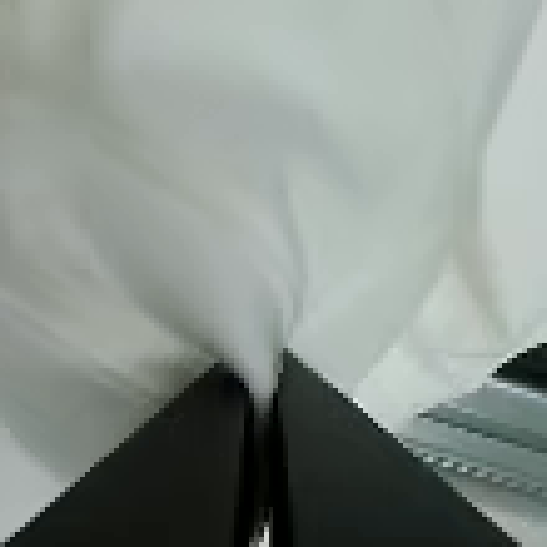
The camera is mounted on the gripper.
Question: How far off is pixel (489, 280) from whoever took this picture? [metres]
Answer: Measured from the camera, pixel (489, 280) is 0.340 m away.

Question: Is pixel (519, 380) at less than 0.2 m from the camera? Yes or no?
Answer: no

